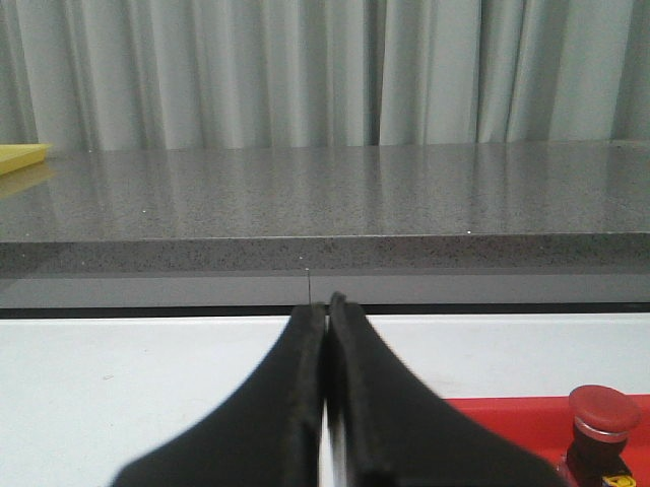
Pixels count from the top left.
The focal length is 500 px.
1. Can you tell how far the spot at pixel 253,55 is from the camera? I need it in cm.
Around 105.4 centimeters.
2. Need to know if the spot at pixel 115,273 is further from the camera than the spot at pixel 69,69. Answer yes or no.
no
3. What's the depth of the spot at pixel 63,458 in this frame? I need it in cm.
38.5 centimeters, roughly.
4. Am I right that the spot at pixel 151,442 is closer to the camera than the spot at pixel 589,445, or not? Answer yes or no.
no
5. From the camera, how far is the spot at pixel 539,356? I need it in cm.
48.9 centimeters or so.
